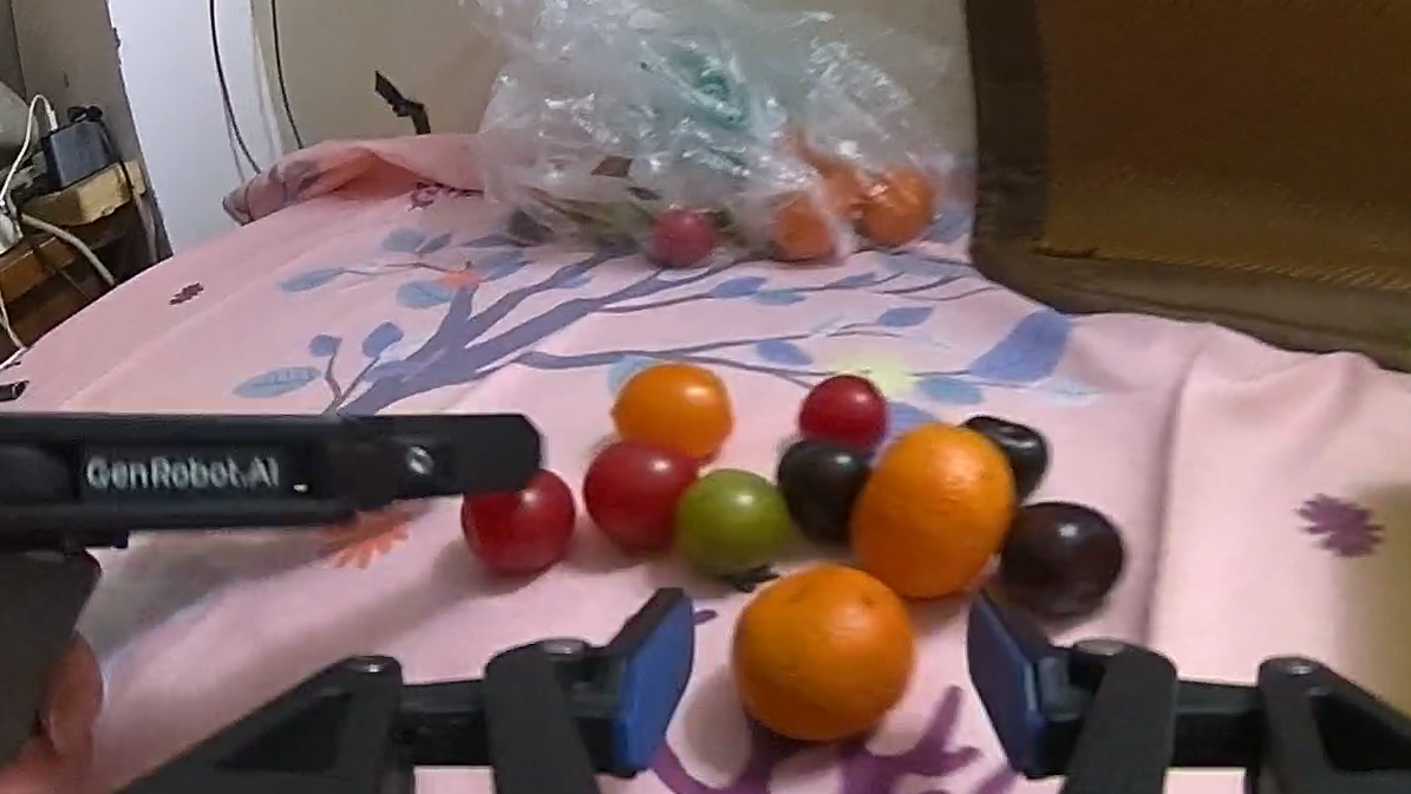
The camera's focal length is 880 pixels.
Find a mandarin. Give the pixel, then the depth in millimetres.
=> (821,650), 157 mm
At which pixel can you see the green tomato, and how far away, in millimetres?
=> (732,520), 202 mm
